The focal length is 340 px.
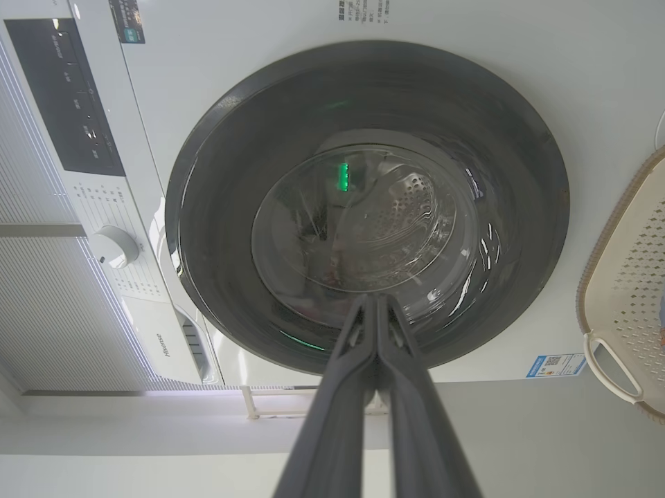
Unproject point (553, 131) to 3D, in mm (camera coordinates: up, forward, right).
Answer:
(130, 363, 243)

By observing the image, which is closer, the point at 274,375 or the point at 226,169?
the point at 226,169

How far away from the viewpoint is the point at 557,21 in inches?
12.22

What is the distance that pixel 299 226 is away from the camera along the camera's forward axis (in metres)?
0.458

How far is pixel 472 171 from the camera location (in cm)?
37.3

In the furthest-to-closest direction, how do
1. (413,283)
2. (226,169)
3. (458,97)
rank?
1. (413,283)
2. (226,169)
3. (458,97)

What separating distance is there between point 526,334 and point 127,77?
62.6 centimetres

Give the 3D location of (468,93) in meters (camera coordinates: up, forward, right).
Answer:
(0.139, 0.305, 0.121)

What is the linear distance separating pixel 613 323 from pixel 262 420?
201.7 centimetres

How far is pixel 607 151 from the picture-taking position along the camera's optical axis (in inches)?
14.65

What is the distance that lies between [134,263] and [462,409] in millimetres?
1176

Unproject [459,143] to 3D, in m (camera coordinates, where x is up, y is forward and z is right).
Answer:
(0.108, 0.346, 0.129)

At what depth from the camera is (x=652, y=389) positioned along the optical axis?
361mm

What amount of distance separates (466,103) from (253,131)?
0.649 feet

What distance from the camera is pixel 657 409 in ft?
1.101

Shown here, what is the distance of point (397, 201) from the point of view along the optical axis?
445 millimetres

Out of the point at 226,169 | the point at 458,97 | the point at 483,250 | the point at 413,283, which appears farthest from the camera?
the point at 413,283

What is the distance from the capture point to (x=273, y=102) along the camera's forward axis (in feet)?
1.038

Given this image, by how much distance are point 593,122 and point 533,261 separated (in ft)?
0.551

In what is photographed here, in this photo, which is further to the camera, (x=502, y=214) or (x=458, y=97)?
(x=502, y=214)

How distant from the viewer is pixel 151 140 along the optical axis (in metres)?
0.389

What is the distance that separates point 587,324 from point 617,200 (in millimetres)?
177

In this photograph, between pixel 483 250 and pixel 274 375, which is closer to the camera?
pixel 483 250
